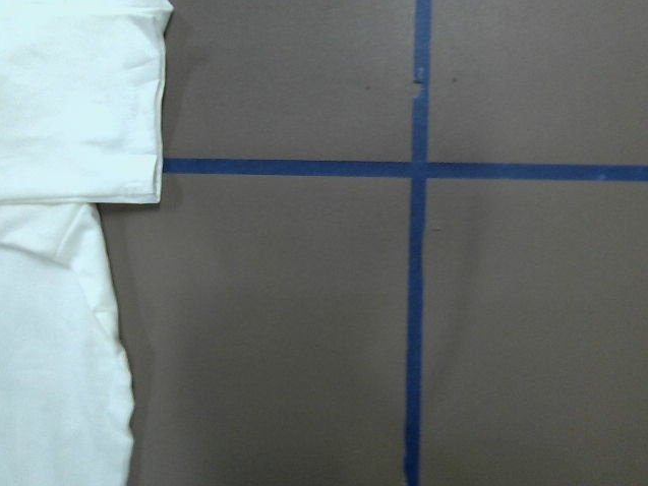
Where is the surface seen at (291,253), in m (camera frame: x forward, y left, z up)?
(0.291, 0.020, -0.007)

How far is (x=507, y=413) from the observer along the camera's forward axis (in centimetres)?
27.8

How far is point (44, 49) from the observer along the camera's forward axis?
300mm

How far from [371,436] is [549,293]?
136 millimetres

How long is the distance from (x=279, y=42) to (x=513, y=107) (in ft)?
0.483

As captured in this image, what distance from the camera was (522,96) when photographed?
27.7 cm

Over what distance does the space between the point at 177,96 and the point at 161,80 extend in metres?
0.014

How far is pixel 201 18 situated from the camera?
29.6 cm

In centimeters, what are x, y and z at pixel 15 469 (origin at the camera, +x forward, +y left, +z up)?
(30.1, 19.8, -14.6)

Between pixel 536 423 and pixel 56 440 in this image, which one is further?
pixel 56 440

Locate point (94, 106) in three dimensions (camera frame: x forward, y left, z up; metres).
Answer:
(0.297, 0.146, 0.087)

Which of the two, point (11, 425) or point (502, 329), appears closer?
point (502, 329)

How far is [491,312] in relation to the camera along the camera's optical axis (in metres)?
0.279

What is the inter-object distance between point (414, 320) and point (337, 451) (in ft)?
0.307

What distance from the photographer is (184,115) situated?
29.7 cm

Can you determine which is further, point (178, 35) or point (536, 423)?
point (178, 35)

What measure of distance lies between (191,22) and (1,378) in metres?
0.257

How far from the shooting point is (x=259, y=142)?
0.293 m

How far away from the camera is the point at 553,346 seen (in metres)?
0.276

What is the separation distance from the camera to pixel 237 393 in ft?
0.964

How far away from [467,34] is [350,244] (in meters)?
0.144
